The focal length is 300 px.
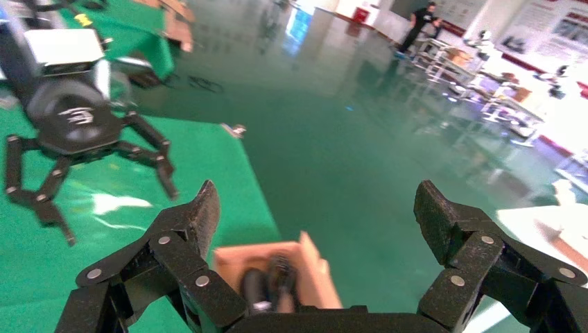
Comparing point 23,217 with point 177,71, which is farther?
point 177,71

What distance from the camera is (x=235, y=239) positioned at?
2.192 feet

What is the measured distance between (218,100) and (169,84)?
432 mm

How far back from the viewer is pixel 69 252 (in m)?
0.516

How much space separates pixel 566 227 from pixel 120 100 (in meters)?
2.701

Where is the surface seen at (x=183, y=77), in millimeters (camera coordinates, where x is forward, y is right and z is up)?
(2856, -1068, 876)

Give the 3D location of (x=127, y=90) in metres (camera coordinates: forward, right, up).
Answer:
(2.306, -1.290, 0.608)

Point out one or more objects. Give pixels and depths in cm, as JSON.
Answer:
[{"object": "box", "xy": [312, 267], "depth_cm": 59.9}]

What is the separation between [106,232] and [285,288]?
13.94 inches

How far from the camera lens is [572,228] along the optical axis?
1279 millimetres

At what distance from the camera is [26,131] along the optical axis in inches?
26.66

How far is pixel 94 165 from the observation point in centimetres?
67.8

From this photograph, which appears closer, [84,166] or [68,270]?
[68,270]

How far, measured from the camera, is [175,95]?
2.592m

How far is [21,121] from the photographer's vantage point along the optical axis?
2.277ft

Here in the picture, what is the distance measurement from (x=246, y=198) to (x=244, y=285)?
0.268 m

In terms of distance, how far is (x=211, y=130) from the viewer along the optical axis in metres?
0.958

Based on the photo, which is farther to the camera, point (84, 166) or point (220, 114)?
point (220, 114)
